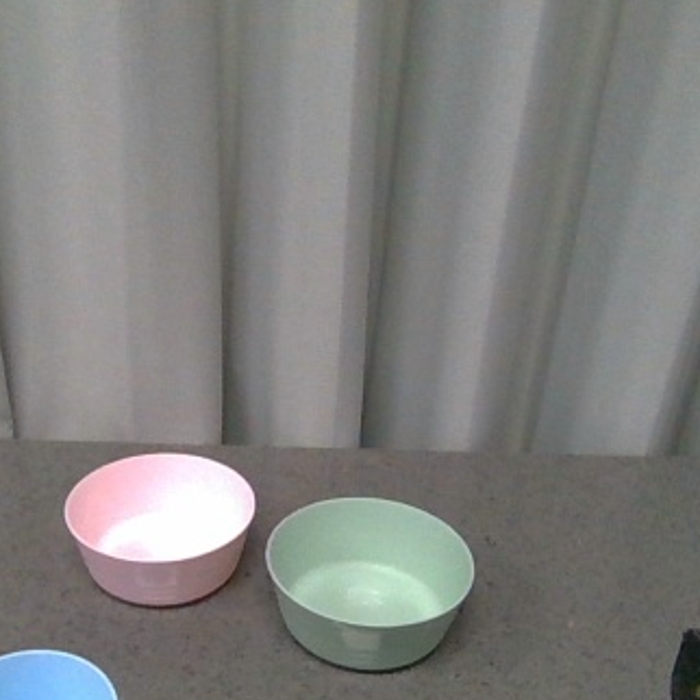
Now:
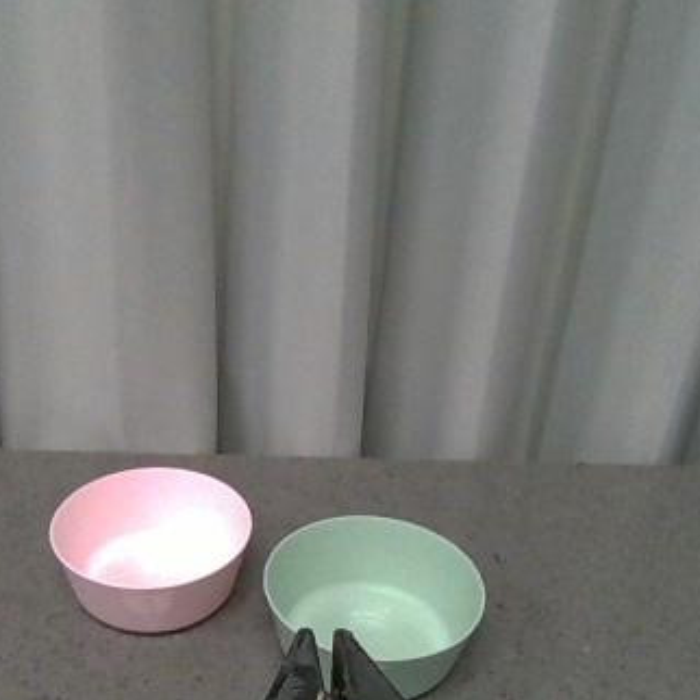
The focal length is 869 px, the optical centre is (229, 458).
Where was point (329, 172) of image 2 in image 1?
[329, 175]
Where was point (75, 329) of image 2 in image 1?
[88, 323]
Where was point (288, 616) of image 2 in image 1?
[289, 591]
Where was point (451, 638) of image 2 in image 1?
[440, 607]
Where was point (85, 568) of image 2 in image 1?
[99, 544]
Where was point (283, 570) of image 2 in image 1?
[284, 548]
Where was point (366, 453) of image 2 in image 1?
[365, 443]
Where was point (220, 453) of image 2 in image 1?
[225, 443]
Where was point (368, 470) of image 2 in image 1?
[367, 460]
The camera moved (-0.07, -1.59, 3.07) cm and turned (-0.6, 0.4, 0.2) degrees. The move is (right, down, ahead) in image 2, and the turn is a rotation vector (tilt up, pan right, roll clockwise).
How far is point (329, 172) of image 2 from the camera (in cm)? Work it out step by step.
In image 1: (329, 175)
Lens distortion: small
With the camera's turn undone = (329, 175) rotated by (0.6, -0.4, -0.2) degrees = (322, 165)
Parallax in x = 322 - 329 = -7 px, too small to triangulate
Depth: about 55.9 cm
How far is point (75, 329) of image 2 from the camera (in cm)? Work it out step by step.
In image 1: (88, 323)
Lens distortion: small
With the camera's turn undone = (88, 323) rotated by (0.6, -0.4, -0.2) degrees = (81, 314)
Parallax in y = 314 - 329 = -15 px
Pixels from centre = 314 - 458 = -144 px
Depth = (focal length * move down - pixels from centre * move ahead) / parallax = (869 * (-1.59) - (-144) * 3.07) / (-15) = (-1381.71 - (-442.08)) / (-15) = -939.63 / (-15) = 62.6 cm
